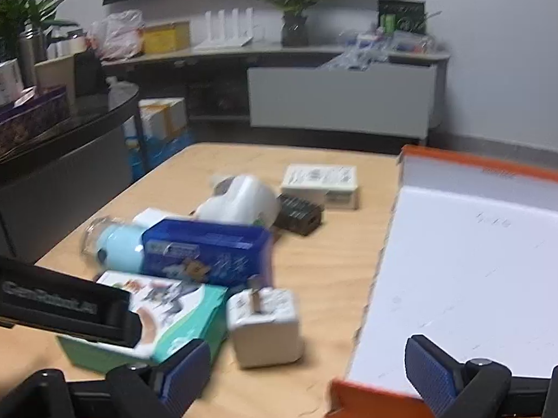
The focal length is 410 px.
* **Distance (the white plug at (261, 318), the orange-rimmed box at (514, 264)):** 9.2 inches
* **the white plug at (261, 318) width:** 1.6 inches
* **lens-to-white plug at (261, 318) distance:** 8.8 inches
